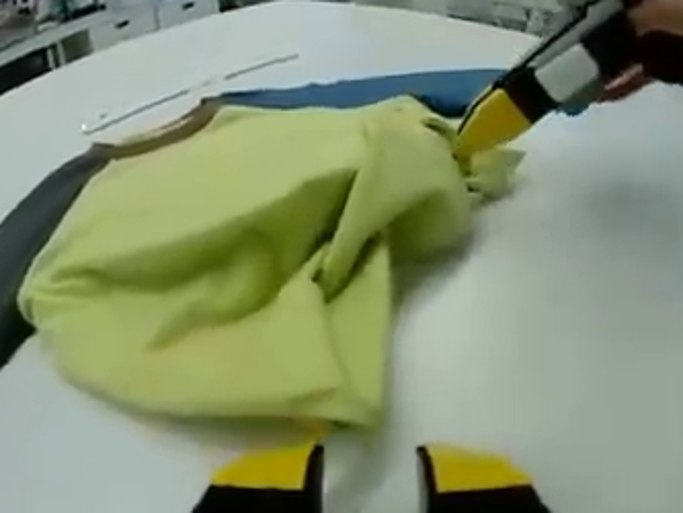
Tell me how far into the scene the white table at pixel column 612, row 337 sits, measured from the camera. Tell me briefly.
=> 169 mm, roughly.
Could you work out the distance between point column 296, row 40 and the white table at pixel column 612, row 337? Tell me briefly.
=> My estimate is 619 mm.
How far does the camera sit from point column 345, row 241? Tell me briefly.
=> It's roughly 183 mm from the lens.
